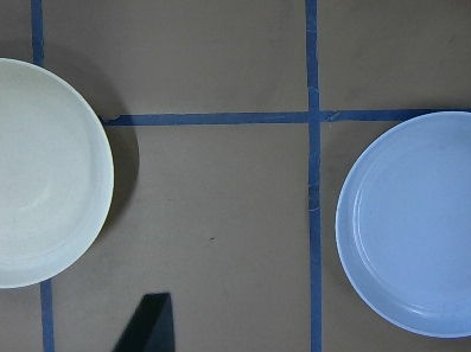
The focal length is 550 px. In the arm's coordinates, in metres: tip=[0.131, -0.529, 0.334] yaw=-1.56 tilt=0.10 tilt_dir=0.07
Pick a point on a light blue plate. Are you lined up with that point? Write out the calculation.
Light blue plate: at (451, 222)
Where the gripper would land: (314, 169)
Gap right in the image ≈ 0.123 m
Gap up in the image ≈ -0.049 m
Image right, in the arm's axes = (cos(yaw), sin(yaw)) = (cos(-1.56), sin(-1.56)) = (0.011, -1.000)
Image up, in the arm's axes = (-sin(yaw), cos(yaw)) = (1.000, 0.011)
Move = gap right × image right + gap up × image up = 0.123 × (0.011, -1.000) + (-0.049) × (1.000, 0.011) = (-0.048, -0.124) m
Goal = tip + move = (0.131, -0.529) + (-0.048, -0.124) = (0.083, -0.653) m
Length of the move = √((-0.048)² + (-0.124)²) = 0.133 m
Lined up (within 0.02 m)? 0.133 ≥ 0.02, so no
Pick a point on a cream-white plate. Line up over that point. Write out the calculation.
Cream-white plate: at (10, 171)
Where the gripper would land: (314, 169)
Gap right in the image ≈ -0.273 m
Gap up in the image ≈ 0.004 m
Image right, in the arm's axes = (cos(yaw), sin(yaw)) = (cos(-1.56), sin(-1.56)) = (0.011, -1.000)
Image up, in the arm's axes = (-sin(yaw), cos(yaw)) = (1.000, 0.011)
Move = gap right × image right + gap up × image up = -0.273 × (0.011, -1.000) + 0.004 × (1.000, 0.011) = (0.001, 0.273) m
Goal = tip + move = (0.131, -0.529) + (0.001, 0.273) = (0.132, -0.256) m
Length of the move = √(0.001² + 0.273²) = 0.273 m
Lined up before moving (within 0.02 m)? 0.273 ≥ 0.02, so no
